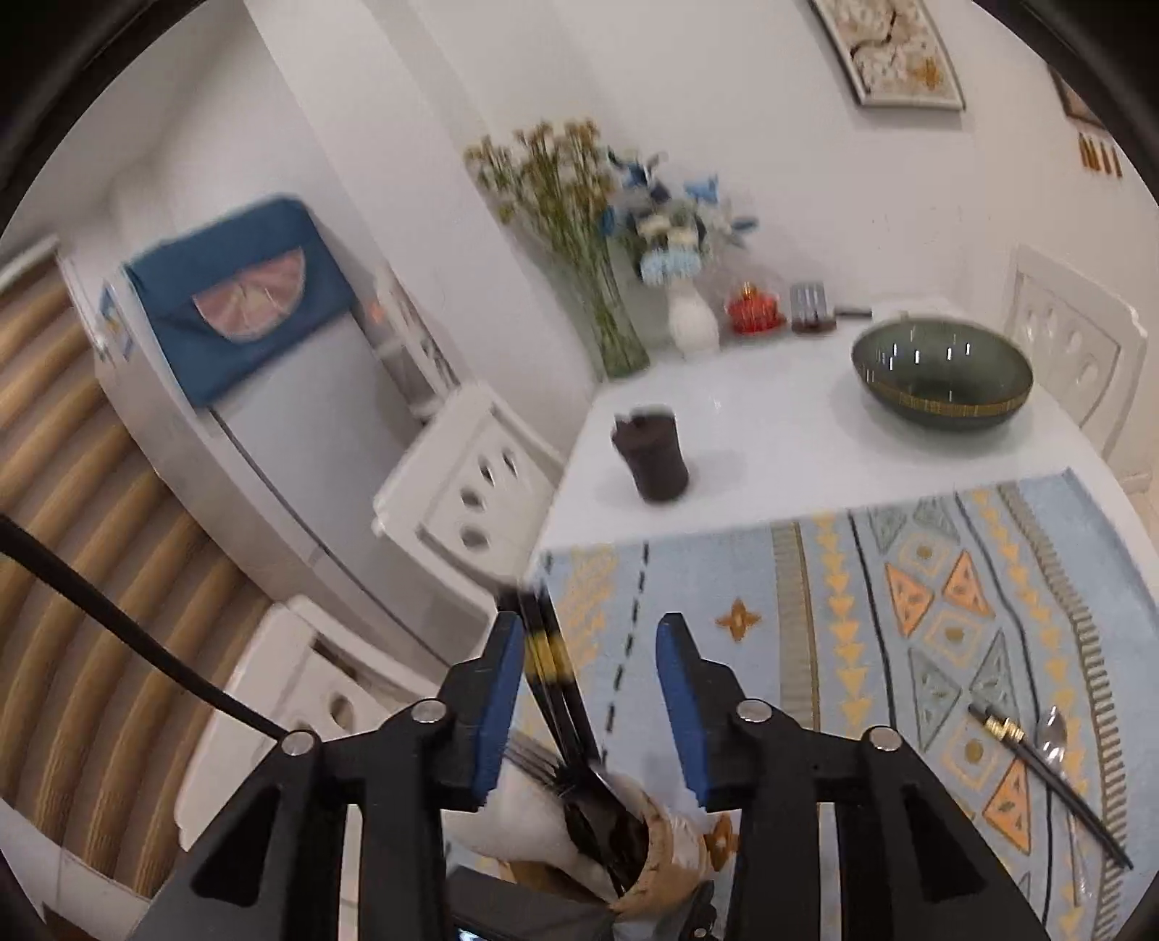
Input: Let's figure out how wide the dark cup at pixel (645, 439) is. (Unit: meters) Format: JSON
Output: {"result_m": 0.063}
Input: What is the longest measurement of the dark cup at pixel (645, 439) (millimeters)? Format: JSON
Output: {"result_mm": 112}
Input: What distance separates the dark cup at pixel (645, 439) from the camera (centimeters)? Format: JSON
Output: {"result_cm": 48.5}
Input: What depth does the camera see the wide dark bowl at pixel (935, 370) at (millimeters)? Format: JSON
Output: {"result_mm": 435}
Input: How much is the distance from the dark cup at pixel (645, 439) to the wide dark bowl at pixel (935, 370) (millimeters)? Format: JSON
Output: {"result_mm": 419}
